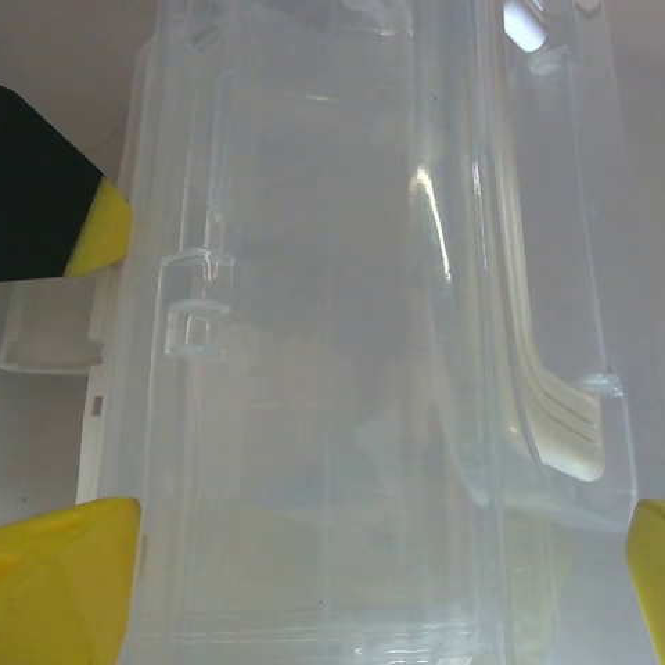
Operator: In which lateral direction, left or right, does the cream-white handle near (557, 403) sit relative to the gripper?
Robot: Measured against the claw, the cream-white handle near (557, 403) lies right.
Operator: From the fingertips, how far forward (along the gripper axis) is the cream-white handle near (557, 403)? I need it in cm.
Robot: Moving straight along its axis, the tool tip reaches the level of the cream-white handle near (557, 403) after 17.1cm.
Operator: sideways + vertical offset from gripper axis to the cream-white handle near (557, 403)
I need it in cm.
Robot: To line the gripper up with the cream-white handle near (557, 403) in its own frame, it should move 9.0cm right and 9.0cm down.
